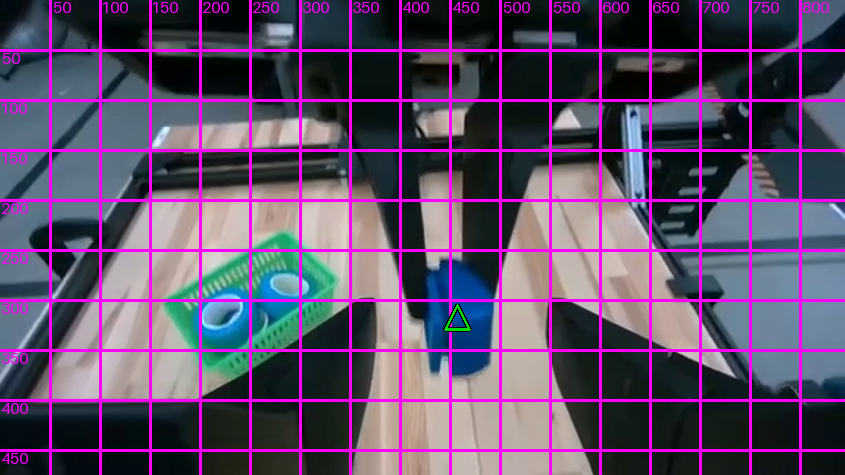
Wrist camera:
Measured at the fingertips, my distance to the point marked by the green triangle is 9 mm.
